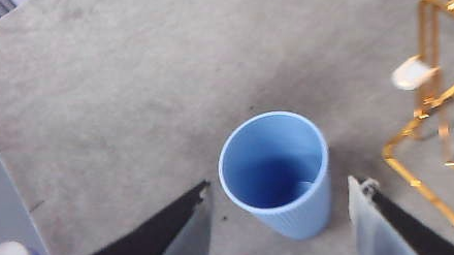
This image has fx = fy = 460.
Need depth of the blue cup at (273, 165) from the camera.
approximately 419 millimetres
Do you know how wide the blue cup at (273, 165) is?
approximately 81 millimetres
